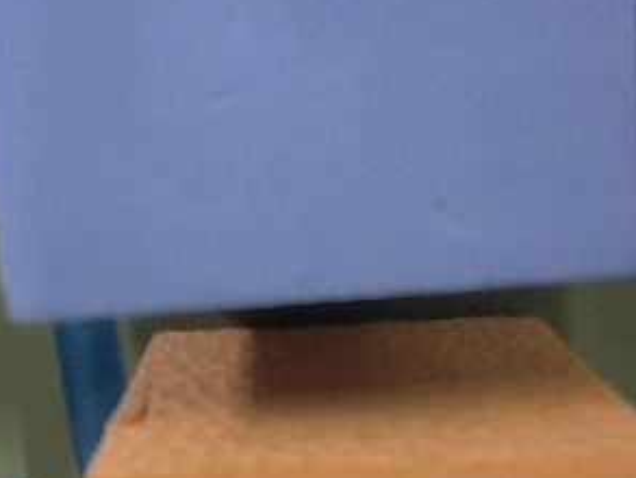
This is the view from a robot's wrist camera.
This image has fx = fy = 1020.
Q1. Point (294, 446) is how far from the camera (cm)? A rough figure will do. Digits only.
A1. 10

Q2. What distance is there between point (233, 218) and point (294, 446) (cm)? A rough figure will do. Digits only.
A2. 3

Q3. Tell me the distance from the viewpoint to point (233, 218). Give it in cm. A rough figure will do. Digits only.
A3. 9

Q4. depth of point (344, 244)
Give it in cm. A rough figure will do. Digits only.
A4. 9

